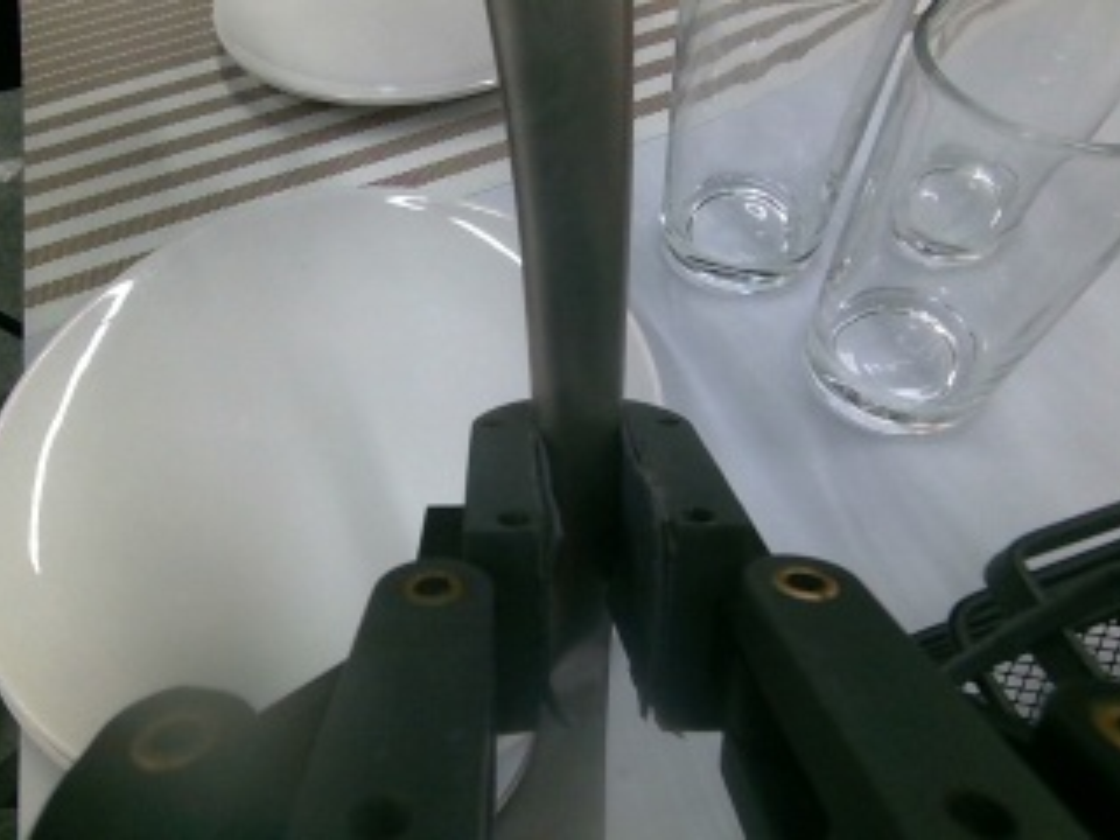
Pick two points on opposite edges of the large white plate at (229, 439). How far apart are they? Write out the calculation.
Physical size ≈ 19.7 cm
Edges: (24, 727), (425, 197)
Size in pixels = √((425 − 24)² + (727 − 197)²) = 665 px
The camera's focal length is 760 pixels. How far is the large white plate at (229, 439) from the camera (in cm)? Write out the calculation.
Distance = focal length × physical size ÷ size in pixels = 760 × 19.7 ÷ 665 = 22.5 cm
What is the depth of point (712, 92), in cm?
21.0
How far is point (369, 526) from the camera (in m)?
0.22
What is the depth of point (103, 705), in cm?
18.9
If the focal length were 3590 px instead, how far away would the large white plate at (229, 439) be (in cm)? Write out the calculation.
Distance = focal length × physical size ÷ size in pixels = 3590 × 19.7 ÷ 665 = 106.4 cm
